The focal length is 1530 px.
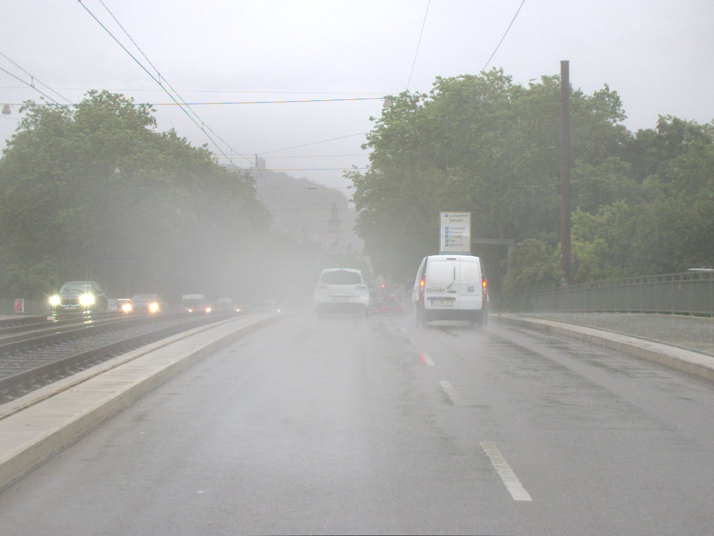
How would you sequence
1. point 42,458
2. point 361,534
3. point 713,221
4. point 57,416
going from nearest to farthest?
1. point 361,534
2. point 42,458
3. point 57,416
4. point 713,221

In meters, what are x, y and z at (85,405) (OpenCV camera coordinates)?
(-2.40, 1.21, 13.54)

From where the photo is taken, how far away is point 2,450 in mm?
10429

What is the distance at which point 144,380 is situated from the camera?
16.2 m

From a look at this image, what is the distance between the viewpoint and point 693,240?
74.3 m

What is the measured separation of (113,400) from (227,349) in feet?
31.1

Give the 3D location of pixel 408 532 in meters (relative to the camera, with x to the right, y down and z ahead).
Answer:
(0.28, 1.44, 8.42)

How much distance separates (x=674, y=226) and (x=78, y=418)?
66.2 meters

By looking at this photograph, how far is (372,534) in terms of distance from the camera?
8.31 meters

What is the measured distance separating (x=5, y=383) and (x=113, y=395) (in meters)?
3.94

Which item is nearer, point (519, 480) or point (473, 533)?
point (473, 533)

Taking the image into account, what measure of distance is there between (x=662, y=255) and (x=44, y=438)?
2617 inches

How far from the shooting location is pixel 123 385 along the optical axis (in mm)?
15282

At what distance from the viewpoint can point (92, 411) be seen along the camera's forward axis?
13.0 metres

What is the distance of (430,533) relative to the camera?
8368 millimetres

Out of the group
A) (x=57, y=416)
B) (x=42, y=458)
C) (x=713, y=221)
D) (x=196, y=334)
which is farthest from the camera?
(x=713, y=221)

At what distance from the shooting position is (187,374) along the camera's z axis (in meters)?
18.6

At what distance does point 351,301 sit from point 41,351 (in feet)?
81.5

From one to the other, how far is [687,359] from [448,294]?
608 inches

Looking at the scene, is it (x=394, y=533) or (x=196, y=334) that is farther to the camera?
(x=196, y=334)

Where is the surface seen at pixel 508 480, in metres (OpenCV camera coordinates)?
(1.02, 1.42, 10.28)

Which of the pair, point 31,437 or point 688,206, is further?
point 688,206

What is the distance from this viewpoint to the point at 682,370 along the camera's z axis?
21158 mm
